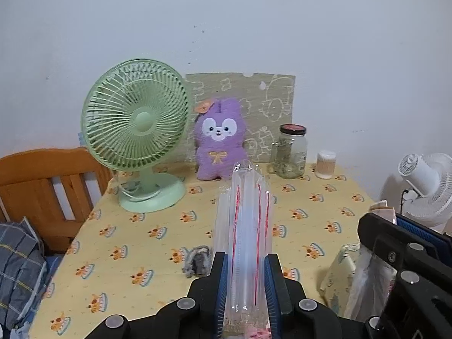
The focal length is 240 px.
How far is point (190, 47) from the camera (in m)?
0.533
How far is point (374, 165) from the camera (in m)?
0.789
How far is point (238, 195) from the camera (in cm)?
14.1
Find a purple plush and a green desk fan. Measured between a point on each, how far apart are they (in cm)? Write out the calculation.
Purple plush: pixel (221, 127), depth ≈ 58.6 cm
Green desk fan: pixel (136, 108), depth ≈ 35.2 cm
Offset in the image plane ≈ 12.9 cm
Depth offset = 58.6 − 35.2 = 23.4 cm
Distance = √(offset in the image plane² + depth offset²) = √(12.9² + 23.4²) = 26.7 cm
